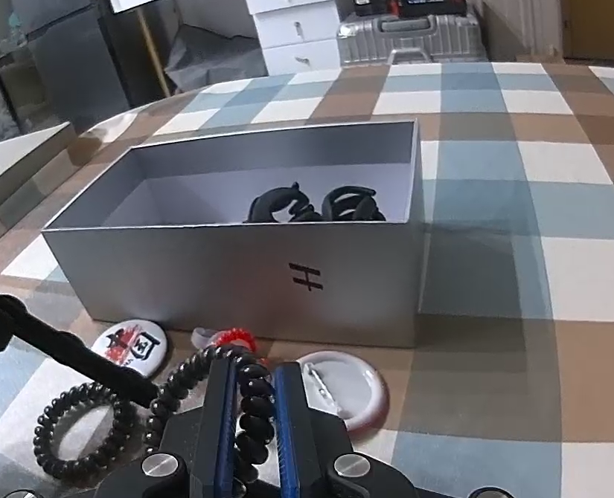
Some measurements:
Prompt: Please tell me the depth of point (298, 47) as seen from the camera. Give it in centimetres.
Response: About 166.7 cm

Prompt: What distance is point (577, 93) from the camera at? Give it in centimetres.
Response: About 38.9 cm

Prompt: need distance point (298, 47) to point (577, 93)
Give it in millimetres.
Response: About 1454 mm

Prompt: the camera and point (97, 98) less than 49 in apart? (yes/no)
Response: No

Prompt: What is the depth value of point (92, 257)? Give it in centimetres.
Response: About 20.8 cm

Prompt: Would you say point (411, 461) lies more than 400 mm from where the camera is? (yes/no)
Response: No

